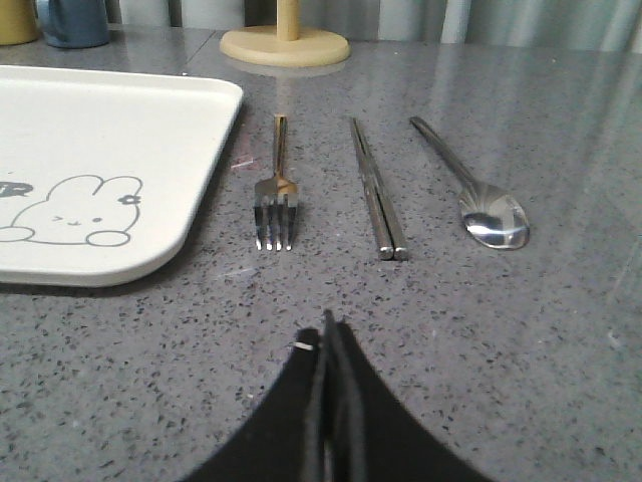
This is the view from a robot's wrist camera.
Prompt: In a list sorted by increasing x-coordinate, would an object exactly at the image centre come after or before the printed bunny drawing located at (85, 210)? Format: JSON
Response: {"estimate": "after"}

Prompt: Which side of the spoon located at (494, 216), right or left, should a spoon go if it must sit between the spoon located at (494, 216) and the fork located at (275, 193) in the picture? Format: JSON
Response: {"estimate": "left"}

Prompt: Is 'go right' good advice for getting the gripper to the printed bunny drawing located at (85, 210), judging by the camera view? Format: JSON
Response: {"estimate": "no"}

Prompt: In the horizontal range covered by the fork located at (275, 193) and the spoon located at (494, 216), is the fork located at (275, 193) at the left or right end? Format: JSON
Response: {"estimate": "left"}

